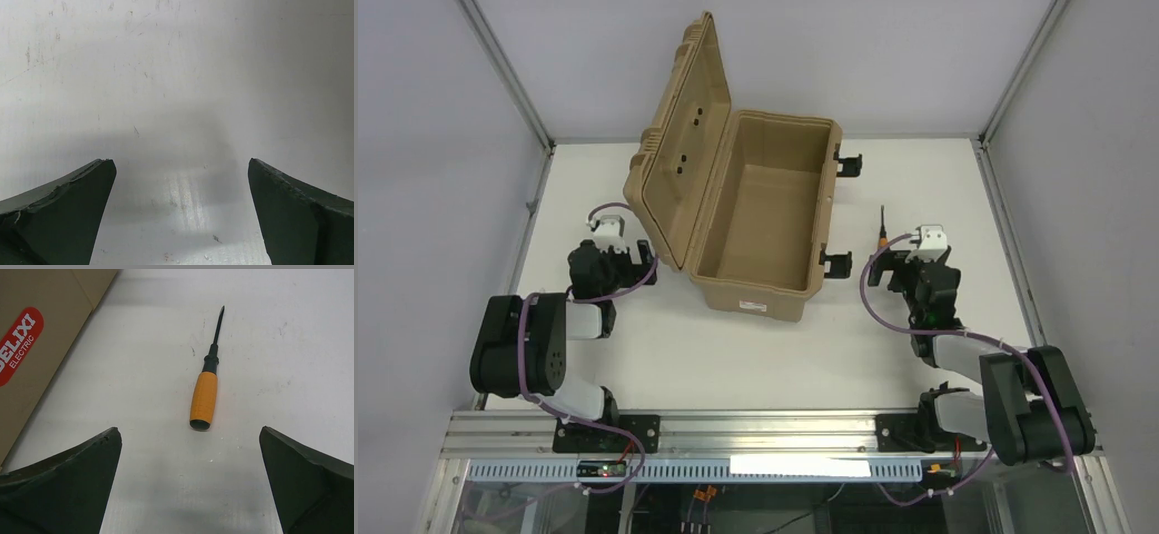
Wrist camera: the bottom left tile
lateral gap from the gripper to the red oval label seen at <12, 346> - Left: 15.0 cm
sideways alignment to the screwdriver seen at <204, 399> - Right: 1.1 cm
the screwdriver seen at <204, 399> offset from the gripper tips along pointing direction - 5.9 cm
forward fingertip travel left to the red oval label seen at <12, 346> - 8.1 cm
